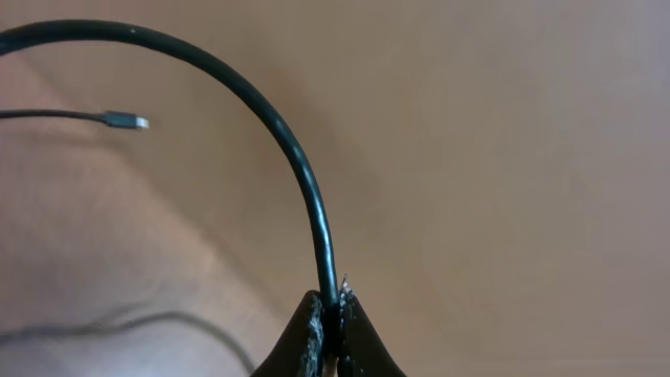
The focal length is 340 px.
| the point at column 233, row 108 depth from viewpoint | 28.1 centimetres |
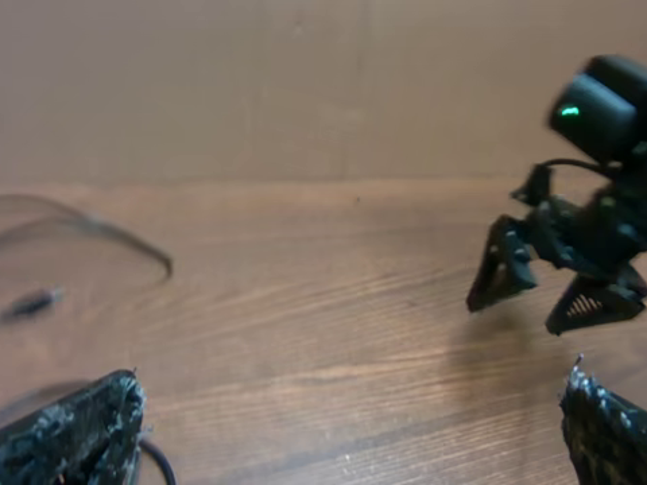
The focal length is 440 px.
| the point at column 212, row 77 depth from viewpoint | 59.2 centimetres |
